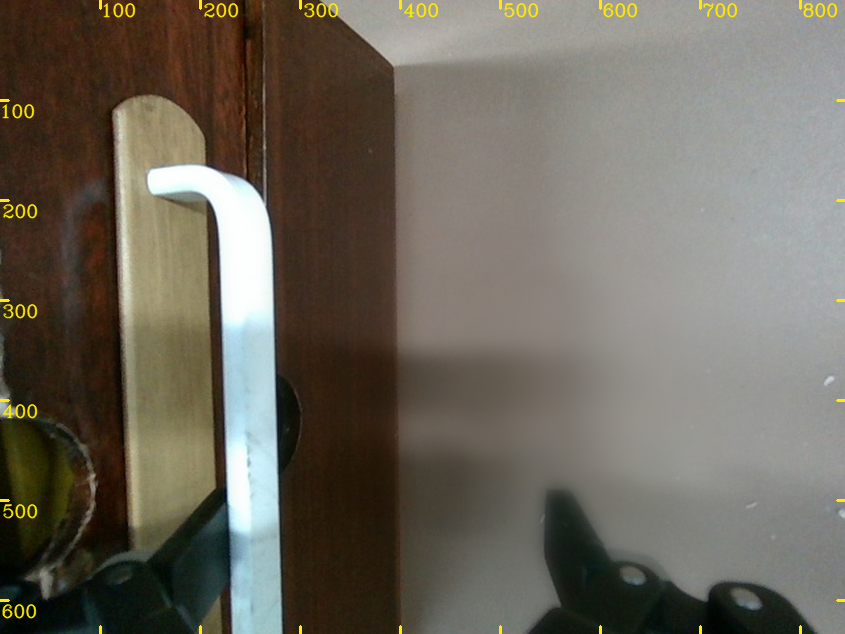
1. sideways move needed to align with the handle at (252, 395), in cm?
3.3 cm left.
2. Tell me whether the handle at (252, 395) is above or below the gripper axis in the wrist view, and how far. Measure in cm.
4.7 cm up.
